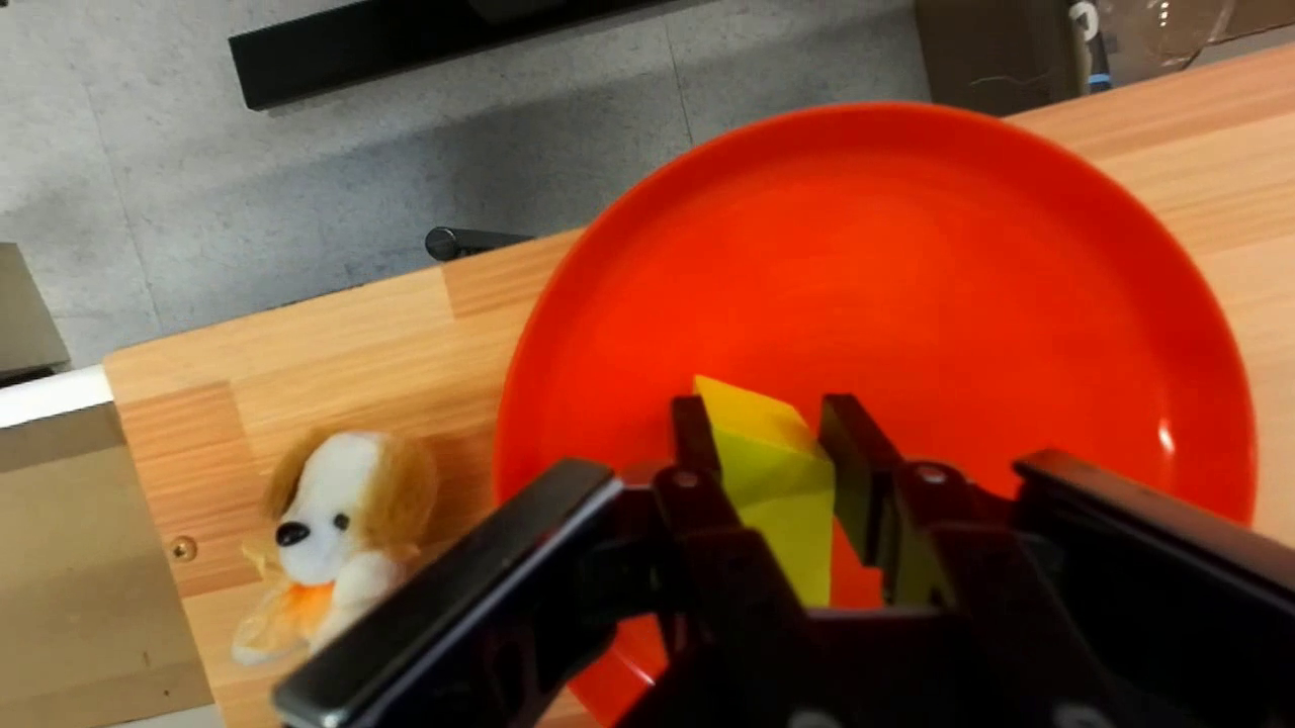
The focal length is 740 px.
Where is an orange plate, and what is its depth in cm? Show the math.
Position in the image: (912, 272)
Edge pixels: (542, 297), (1221, 316)
Apparent size = √((1221 − 542)² + (316 − 297)²) = 679 px
Physical size ≈ 15.1 cm
Distance = focal length × physical size / apparent size = 740 × 15.1 / 679 = 16.5 cm
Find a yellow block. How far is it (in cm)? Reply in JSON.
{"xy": [777, 485], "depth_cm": 16.5}
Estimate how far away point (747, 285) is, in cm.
18.3
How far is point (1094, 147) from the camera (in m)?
0.181
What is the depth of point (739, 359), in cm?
18.7
